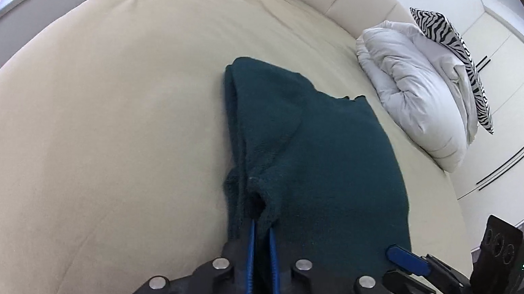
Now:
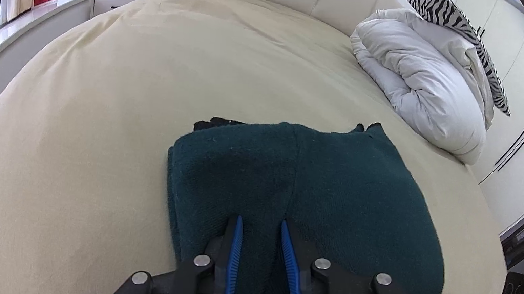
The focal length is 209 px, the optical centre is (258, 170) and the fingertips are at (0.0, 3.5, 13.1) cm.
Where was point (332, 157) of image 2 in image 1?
[323, 111]
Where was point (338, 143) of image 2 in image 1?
[330, 102]
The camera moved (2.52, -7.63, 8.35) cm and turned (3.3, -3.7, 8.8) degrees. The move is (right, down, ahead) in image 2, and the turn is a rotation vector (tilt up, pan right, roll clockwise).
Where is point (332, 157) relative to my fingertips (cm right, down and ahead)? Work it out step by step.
In image 1: (323, 111)
Lens distortion: too large to triangulate
Depth by eye ≈ 18.1 cm
Right of the camera ≈ 6.7 cm
Down from the camera ≈ -1.2 cm
Offset = (right, down, depth) - fingertips = (6.7, -1.2, 18.1) - (0.0, 3.5, 13.1) = (6.7, -4.7, 5.0) cm
Between the fingers? no
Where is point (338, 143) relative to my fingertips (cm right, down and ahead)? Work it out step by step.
In image 1: (330, 102)
Lens distortion: too large to triangulate
Depth by eye ≈ 20.1 cm
Right of the camera ≈ 8.2 cm
Down from the camera ≈ -2.8 cm
Offset = (right, down, depth) - fingertips = (8.2, -2.8, 20.1) - (0.0, 3.5, 13.1) = (8.2, -6.3, 7.0) cm
Between the fingers? no
